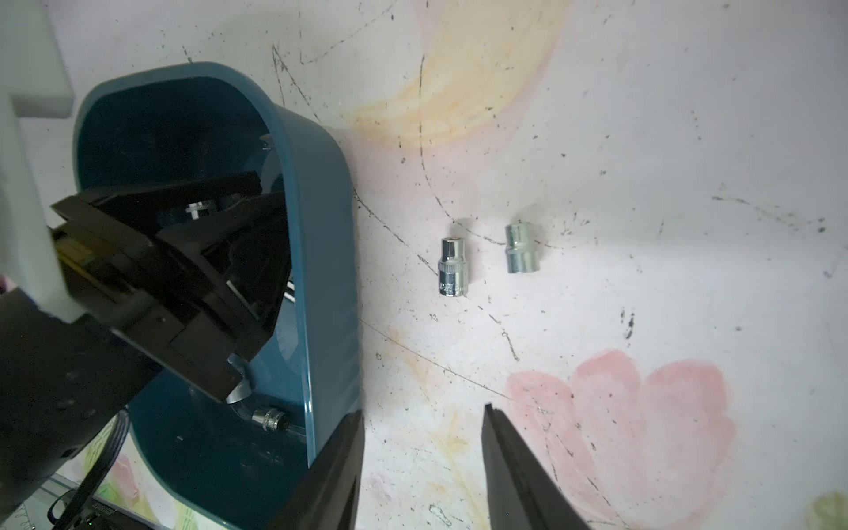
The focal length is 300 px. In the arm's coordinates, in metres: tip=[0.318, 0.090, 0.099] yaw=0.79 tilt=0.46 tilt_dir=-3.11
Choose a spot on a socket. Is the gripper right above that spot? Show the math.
Socket: at (453, 266)
Going straight down, the gripper lands at: (470, 328)
Error right in the image ≈ -0.008 m
Error up in the image ≈ 0.038 m
Image right, in the arm's axes = (cos(yaw), sin(yaw)) = (cos(0.79), sin(0.79)) = (0.704, 0.710)
Image up, in the arm's axes = (-sin(yaw), cos(yaw)) = (-0.710, 0.704)
Move = error right × image right + error up × image up = -0.008 × (0.704, 0.710) + 0.038 × (-0.710, 0.704) = (-0.033, 0.021) m
New position = tip + move = (0.318, 0.090) + (-0.033, 0.021) = (0.285, 0.111) m
Length of the move = √((-0.033)² + 0.021²) = 0.039 m
Lined up (within 0.02 m)? 0.039 ≥ 0.02, so no
